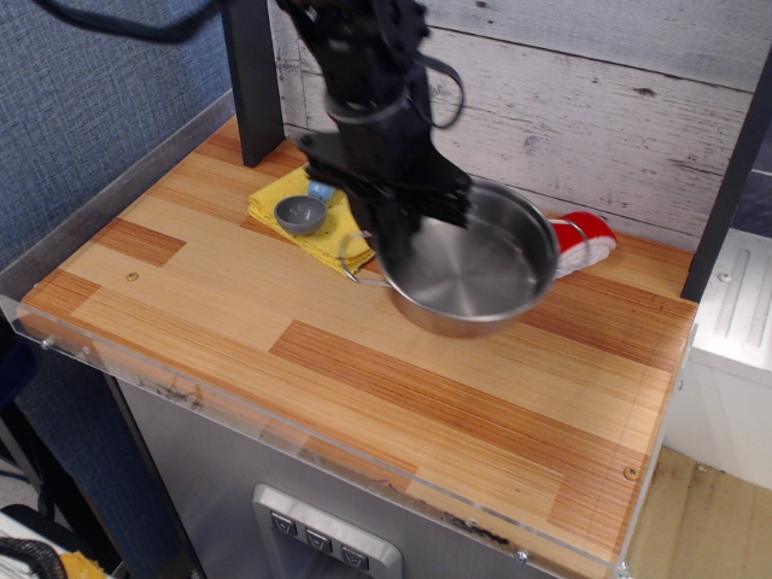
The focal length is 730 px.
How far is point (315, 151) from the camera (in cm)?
39.1
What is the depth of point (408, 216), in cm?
38.4
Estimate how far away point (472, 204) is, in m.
0.375
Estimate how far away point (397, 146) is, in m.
0.360
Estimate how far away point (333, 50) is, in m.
0.315
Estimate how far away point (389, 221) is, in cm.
39.3
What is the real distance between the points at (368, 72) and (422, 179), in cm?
6.7
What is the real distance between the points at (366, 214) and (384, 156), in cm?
5.0
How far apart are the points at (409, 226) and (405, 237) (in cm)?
1.0
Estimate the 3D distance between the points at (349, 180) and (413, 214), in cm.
3.9
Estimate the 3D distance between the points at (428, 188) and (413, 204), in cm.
2.3
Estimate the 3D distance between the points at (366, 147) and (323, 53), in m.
0.054
